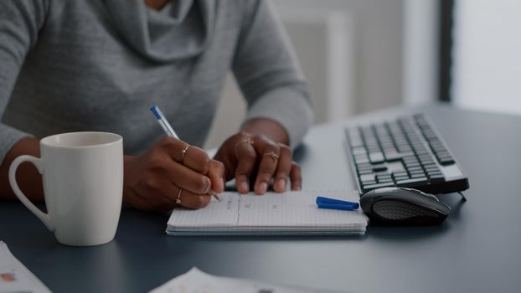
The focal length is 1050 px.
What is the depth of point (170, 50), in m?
1.51
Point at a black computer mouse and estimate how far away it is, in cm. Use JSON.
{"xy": [403, 207], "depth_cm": 109.4}
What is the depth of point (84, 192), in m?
1.04
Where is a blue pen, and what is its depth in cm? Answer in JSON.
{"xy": [168, 129], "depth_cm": 120.0}
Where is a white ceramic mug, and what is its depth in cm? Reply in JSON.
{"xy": [79, 186], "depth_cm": 103.4}
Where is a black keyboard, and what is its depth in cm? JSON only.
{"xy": [403, 156], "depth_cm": 129.7}
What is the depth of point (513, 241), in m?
1.06
